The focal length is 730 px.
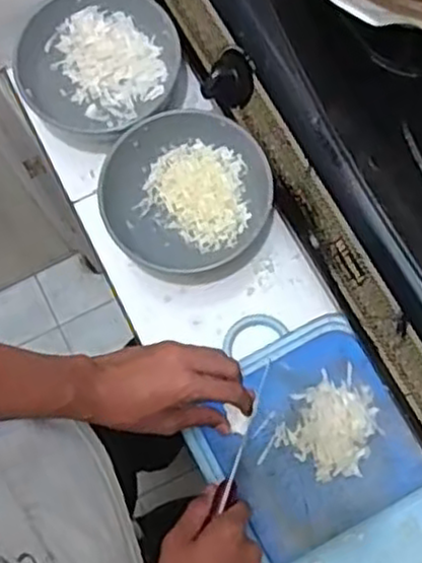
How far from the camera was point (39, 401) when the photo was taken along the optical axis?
0.548m

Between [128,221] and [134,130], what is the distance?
0.089m

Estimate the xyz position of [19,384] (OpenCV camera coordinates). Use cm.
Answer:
(-13.6, 7.4, 53.1)

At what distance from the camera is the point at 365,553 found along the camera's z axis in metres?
0.665

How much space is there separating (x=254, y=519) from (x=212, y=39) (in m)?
0.459

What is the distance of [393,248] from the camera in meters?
0.638

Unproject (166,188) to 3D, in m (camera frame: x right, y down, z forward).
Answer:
(-0.044, -0.094, 0.750)

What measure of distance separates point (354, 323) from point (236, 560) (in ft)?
0.818

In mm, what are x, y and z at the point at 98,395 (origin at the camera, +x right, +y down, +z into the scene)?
(-91, 94, 606)

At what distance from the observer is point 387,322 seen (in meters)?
0.646

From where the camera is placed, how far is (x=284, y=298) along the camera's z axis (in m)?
0.740

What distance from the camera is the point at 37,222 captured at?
1342mm

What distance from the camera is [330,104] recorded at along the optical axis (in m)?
0.735

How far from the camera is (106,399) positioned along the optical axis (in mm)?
608

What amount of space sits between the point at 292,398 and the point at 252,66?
0.313 m

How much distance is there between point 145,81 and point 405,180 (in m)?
0.304

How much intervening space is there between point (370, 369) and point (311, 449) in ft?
0.324

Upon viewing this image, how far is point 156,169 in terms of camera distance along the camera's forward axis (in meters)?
0.754
